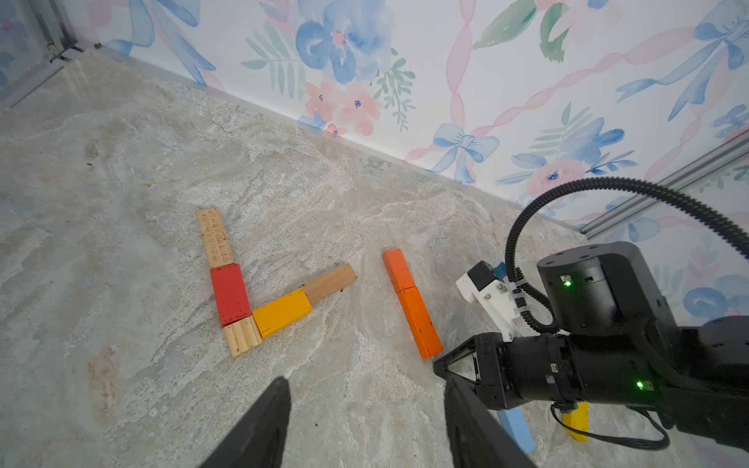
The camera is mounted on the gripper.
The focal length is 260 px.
I want to know the distance between the gripper fingertips and the ridged wooden block at (243, 334). Report lengths in centimetres.
Answer: 22.1 centimeters
Need the left-right offset of the red block at (232, 301) wrt the fingertips. Report lengths in centimetres.
Answer: 14.6 centimeters to the left
The yellow block at (290, 307) within 9.6 centimeters of the fingers' ends?
Answer: No
How far is it, along the gripper's heading, from the fingertips to the red block at (232, 301)? Report lengths in centimetres.
Answer: 15.9 centimeters
